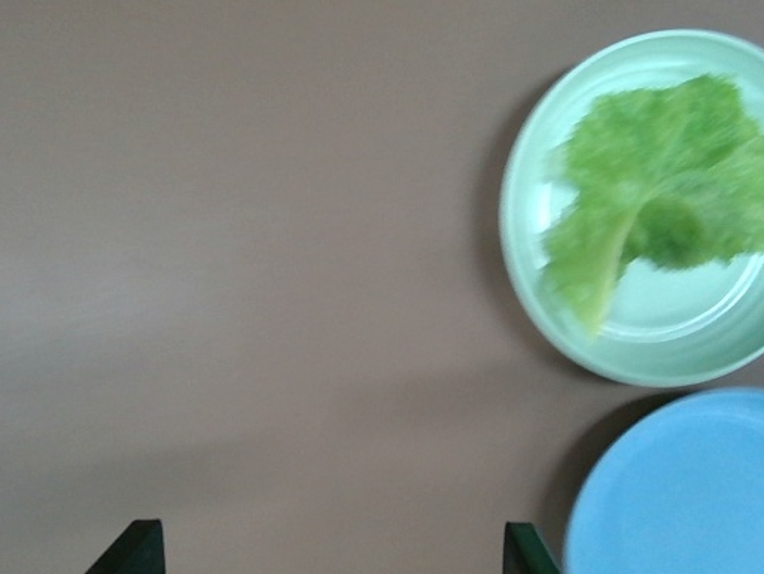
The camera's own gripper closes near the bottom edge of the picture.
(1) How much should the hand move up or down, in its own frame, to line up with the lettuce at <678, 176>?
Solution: up: 138 mm
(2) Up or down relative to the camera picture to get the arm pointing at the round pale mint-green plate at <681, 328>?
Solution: up
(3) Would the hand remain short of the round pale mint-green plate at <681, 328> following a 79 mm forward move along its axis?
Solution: yes
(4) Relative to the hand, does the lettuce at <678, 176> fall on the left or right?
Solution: right
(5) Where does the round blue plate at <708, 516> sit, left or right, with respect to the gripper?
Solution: right
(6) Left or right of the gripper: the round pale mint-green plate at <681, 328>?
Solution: right
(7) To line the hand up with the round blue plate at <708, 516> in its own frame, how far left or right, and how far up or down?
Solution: right: 225 mm, then down: 70 mm
